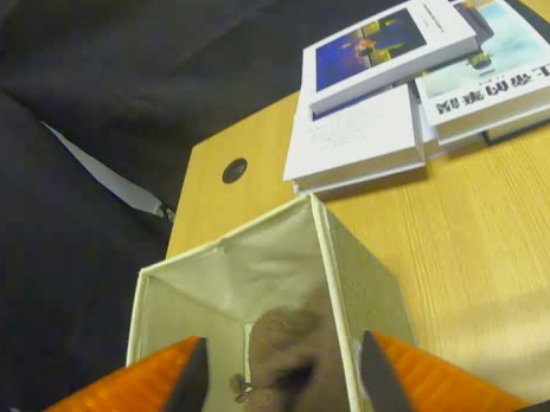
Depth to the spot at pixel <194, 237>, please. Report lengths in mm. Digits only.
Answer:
648
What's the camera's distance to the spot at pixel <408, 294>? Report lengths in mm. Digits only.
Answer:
362
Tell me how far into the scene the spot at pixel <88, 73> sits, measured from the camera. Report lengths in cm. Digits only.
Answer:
74.4
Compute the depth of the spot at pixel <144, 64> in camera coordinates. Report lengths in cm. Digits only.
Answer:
73.1
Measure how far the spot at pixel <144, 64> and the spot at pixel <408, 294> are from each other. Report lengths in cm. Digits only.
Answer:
70.3
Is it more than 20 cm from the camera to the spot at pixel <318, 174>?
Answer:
Yes
